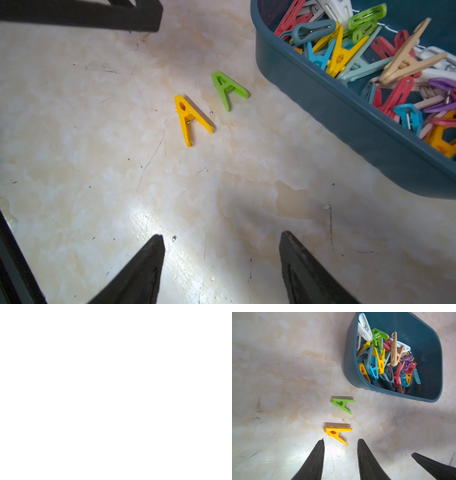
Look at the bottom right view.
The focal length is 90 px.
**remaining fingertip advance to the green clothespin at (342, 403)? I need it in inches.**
Around 3.7in.

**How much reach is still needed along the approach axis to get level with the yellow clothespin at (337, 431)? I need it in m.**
Around 0.063m.

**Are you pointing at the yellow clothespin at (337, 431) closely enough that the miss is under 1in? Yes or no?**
No.

